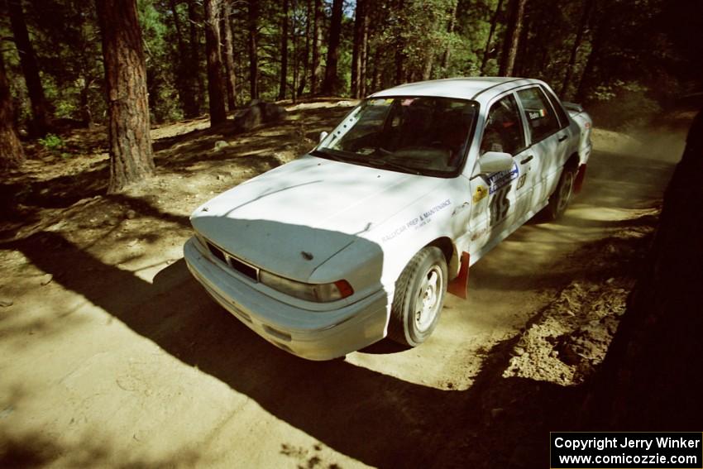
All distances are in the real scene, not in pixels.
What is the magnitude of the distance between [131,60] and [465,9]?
83.5 feet

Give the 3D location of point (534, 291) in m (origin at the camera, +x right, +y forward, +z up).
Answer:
(1.89, 3.92, -0.59)

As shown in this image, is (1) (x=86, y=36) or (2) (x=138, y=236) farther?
(1) (x=86, y=36)

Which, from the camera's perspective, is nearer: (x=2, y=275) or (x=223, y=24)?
(x=2, y=275)

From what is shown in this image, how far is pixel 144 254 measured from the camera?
467 centimetres

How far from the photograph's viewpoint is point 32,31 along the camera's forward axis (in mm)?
17000

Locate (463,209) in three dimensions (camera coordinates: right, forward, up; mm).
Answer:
(938, 3186, 208)

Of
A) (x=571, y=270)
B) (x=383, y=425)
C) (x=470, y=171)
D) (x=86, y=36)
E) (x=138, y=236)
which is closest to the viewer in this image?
(x=383, y=425)

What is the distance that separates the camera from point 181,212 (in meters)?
5.57

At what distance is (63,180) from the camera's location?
9.34 metres

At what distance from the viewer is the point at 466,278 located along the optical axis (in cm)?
338

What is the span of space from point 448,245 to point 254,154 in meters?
5.68

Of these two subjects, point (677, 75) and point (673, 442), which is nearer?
point (673, 442)

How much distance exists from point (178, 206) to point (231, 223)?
3.31 m

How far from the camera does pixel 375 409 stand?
265cm

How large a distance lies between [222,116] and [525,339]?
40.4 ft

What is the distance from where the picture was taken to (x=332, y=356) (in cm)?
253

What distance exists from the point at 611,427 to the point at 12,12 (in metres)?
19.2

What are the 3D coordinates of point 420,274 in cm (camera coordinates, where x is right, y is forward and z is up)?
(51, 282, -29)

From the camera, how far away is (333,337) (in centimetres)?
241

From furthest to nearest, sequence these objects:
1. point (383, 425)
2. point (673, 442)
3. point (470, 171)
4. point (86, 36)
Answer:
point (86, 36), point (470, 171), point (383, 425), point (673, 442)

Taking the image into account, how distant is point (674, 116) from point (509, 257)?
1351cm

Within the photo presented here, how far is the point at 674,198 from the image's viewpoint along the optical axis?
146cm
